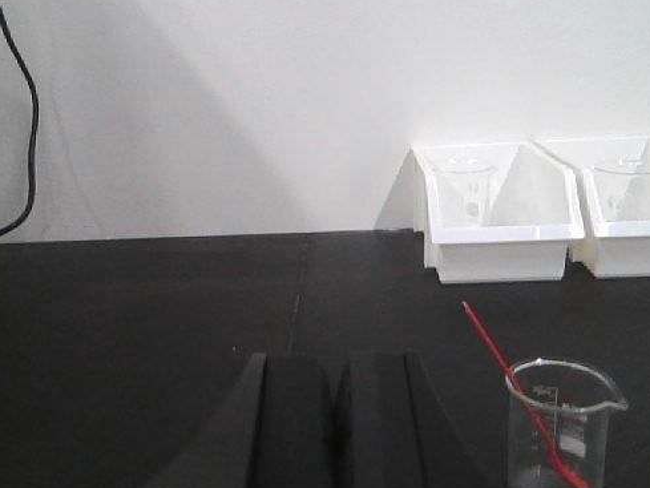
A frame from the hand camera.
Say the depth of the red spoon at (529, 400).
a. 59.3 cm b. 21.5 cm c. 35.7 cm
c.
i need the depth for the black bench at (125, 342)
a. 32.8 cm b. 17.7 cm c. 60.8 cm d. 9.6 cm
c.
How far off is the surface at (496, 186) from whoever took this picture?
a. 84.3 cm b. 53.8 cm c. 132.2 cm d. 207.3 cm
a.
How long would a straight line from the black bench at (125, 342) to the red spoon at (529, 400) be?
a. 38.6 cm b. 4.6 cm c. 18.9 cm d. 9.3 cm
a.
